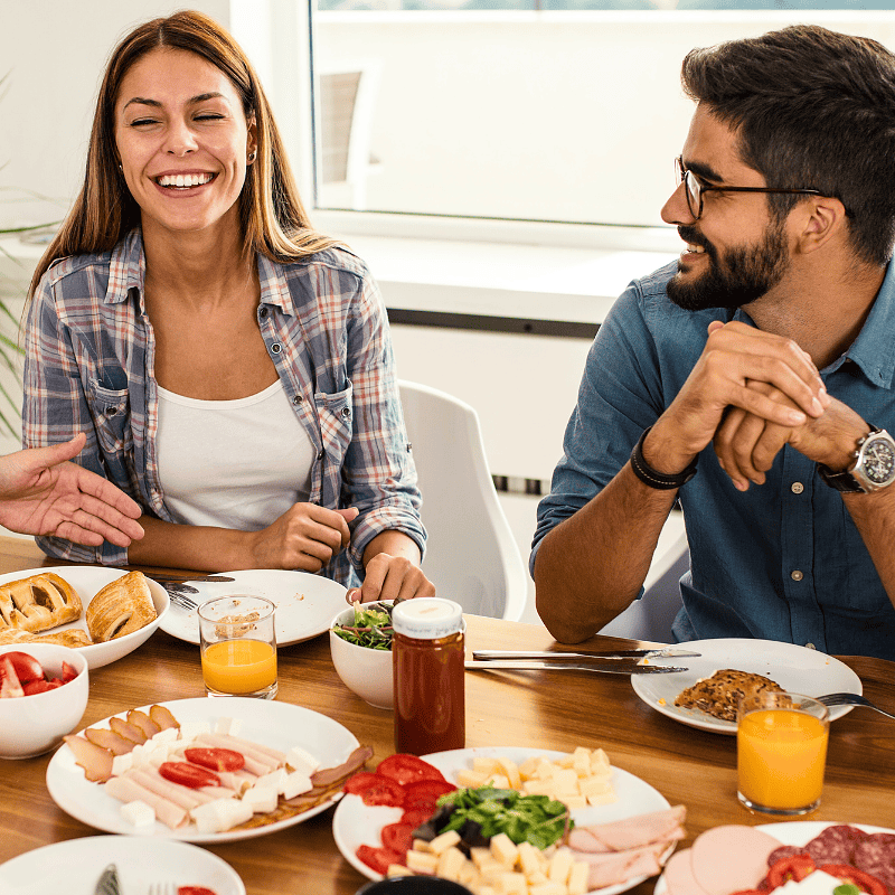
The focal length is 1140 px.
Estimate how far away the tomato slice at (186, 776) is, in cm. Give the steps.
Edge pixels: (160, 766), (219, 784)
Physical size ≈ 5.7 cm
Size in pixels = sqrt((219 - 160)^2 + (784 - 766)^2) = 62 px
Distance from the camera = focal length * physical size / size in pixels = 1140 * 5.7 / 62 = 104.8 cm
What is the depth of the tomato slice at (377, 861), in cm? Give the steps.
Edge pixels: (356, 852), (405, 865)
Physical size ≈ 4.2 cm
Size in pixels = sqrt((405 - 356)^2 + (865 - 852)^2) = 51 px
Distance from the camera = focal length * physical size / size in pixels = 1140 * 4.2 / 51 = 93.9 cm
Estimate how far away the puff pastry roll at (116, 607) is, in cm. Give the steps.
Edge pixels: (85, 619), (152, 598)
Physical size ≈ 8.5 cm
Size in pixels = sqrt((152 - 85)^2 + (619 - 598)^2) = 70 px
Distance from the camera = focal length * physical size / size in pixels = 1140 * 8.5 / 70 = 138.4 cm
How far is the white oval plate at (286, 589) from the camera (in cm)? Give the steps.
Edge pixels: (170, 602), (351, 607)
Physical size ≈ 23.7 cm
Size in pixels = sqrt((351 - 170)^2 + (607 - 602)^2) = 181 px
Distance from the camera = focal length * physical size / size in pixels = 1140 * 23.7 / 181 = 149.3 cm
